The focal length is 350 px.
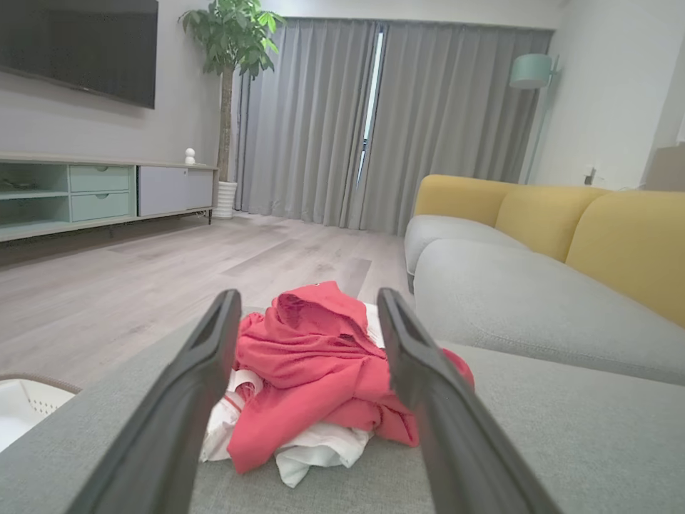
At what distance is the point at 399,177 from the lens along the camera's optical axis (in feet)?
11.984

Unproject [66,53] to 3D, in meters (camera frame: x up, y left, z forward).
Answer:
(1.066, 1.425, 1.664)

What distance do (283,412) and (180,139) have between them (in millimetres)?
3134

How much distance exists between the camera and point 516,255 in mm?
1344

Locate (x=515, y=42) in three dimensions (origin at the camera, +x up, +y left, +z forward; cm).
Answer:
(191.5, -153.9, 329.3)

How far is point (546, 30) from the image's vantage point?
10.577 feet

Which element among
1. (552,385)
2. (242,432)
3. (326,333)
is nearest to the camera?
(242,432)

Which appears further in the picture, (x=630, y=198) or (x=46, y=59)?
(x=46, y=59)

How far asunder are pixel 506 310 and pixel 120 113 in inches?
100.37

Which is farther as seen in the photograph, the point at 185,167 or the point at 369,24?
the point at 369,24

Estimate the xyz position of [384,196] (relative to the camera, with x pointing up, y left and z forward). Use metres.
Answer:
(0.621, -0.432, 3.708)

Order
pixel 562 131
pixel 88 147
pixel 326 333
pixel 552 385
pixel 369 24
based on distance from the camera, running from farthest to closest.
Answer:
pixel 369 24
pixel 562 131
pixel 88 147
pixel 552 385
pixel 326 333

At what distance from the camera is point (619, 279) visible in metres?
1.218

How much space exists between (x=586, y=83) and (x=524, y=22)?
1188mm

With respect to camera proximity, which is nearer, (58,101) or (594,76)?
(58,101)

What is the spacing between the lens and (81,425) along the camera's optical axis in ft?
0.873

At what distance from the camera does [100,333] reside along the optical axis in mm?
1029

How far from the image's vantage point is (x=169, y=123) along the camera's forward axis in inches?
106.20

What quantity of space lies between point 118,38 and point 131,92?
1.008ft

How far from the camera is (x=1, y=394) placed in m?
0.533

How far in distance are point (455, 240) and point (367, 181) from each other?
2.261m

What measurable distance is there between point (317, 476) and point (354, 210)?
3590 mm

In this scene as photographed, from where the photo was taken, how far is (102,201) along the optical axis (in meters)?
1.785
